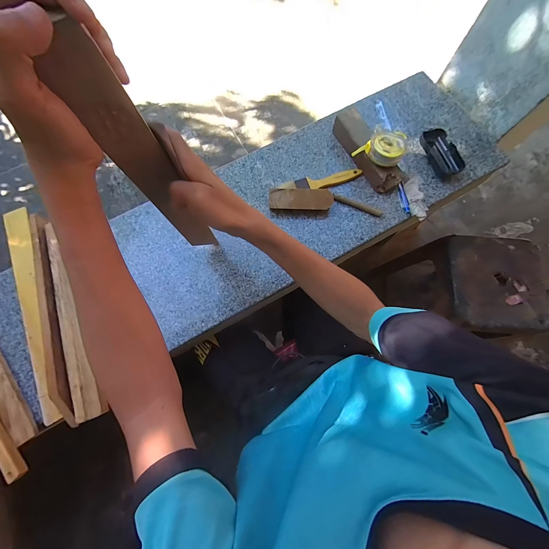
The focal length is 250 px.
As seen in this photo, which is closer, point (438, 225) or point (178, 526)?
point (178, 526)

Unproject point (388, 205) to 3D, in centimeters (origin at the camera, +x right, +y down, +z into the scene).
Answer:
(23.1, -14.0, 50.6)

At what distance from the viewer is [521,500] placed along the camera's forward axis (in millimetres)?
139

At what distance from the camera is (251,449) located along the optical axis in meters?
0.305

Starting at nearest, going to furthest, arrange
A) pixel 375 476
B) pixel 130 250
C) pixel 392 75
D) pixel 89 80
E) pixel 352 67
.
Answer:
pixel 89 80
pixel 375 476
pixel 130 250
pixel 392 75
pixel 352 67

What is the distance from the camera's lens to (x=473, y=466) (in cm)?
16.0

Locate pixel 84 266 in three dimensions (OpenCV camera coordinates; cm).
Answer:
(-14.8, -0.6, 19.4)

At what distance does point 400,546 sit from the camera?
15.1 centimetres

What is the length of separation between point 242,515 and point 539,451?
21.0 cm

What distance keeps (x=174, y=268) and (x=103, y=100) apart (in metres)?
0.332

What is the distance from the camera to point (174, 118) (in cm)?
164.5

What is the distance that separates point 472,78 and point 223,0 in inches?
91.50

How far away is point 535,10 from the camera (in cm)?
41.7

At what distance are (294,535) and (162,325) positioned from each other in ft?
1.192

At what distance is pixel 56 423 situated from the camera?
1.384 feet

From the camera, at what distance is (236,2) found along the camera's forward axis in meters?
1.915

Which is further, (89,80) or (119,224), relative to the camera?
(119,224)

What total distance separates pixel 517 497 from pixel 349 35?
2.411 meters

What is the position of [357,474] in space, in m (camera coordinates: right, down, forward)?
(0.067, 0.160, 0.200)

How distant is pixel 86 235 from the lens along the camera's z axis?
19.3cm

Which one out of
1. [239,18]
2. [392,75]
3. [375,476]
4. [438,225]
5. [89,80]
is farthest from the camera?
[239,18]

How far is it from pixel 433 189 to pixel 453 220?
855 millimetres

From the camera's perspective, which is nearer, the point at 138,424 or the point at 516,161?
the point at 138,424
